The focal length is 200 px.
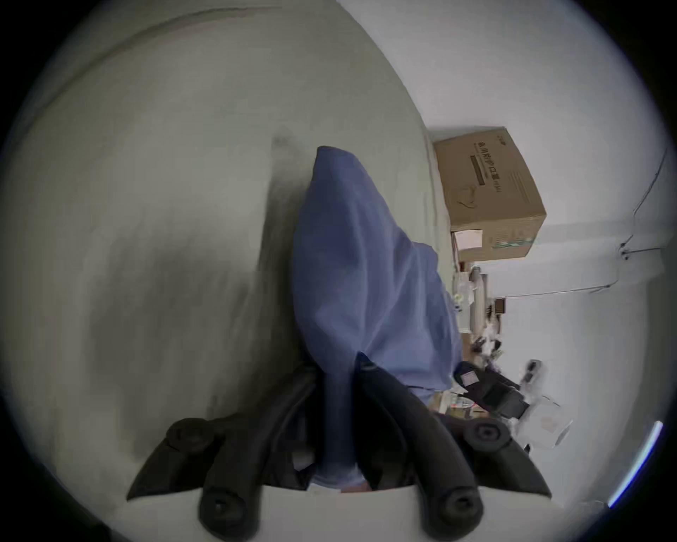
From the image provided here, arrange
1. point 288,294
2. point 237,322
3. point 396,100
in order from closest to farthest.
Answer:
point 237,322 < point 288,294 < point 396,100

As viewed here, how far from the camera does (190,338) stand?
0.07 metres

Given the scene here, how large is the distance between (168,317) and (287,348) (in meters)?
0.07

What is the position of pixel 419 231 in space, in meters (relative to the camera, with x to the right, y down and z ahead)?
(0.147, -0.074, 0.342)

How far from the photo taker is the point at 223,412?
6.8 cm

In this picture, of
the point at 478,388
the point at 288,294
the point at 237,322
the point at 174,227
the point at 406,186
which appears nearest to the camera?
the point at 174,227

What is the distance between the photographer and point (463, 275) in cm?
86.1

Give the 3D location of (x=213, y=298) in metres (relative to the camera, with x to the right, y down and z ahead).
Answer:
(-0.054, 0.011, 0.076)

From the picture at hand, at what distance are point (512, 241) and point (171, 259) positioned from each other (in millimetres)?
1222

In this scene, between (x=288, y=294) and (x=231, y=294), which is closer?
(x=231, y=294)

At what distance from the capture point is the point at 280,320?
0.338 ft

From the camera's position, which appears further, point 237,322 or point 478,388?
point 478,388

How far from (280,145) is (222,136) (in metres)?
0.04

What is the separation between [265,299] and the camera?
0.10 meters

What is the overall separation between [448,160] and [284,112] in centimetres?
111.6

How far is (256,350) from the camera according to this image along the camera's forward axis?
0.293 ft

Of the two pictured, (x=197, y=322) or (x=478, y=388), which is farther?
(x=478, y=388)

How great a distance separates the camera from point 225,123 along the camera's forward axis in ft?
0.26

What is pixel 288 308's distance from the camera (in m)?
0.11

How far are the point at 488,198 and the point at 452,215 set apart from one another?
0.20m

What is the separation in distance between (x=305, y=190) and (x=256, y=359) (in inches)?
4.17

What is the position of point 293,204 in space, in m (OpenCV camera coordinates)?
(-0.028, -0.041, 0.117)

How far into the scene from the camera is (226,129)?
0.08 metres
